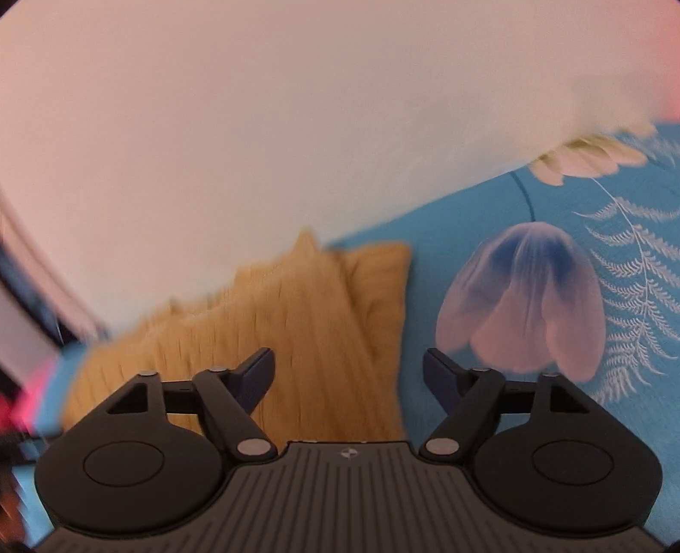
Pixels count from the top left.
Which is nearest the camera out of the spot at pixel 556,179 and the spot at pixel 486,403?
The nearer one is the spot at pixel 486,403.

Is the separation between the spot at pixel 494,159 and the camera under 20 centimetres? Return a boolean.
False

Depth check: which is nearer the camera, the spot at pixel 460,135 or the spot at pixel 502,275?
That would be the spot at pixel 502,275.

What's the spatial distance between the spot at pixel 113,204 and the spot at pixel 502,275?
About 42.0 centimetres apart.

What's farther from the viewpoint: the spot at pixel 113,204 or the spot at pixel 455,26?
The spot at pixel 113,204, it's more distant.

Find the real distance, not the image one, between the spot at pixel 494,159 and the spot at pixel 556,179.
Just about 7.8 centimetres.

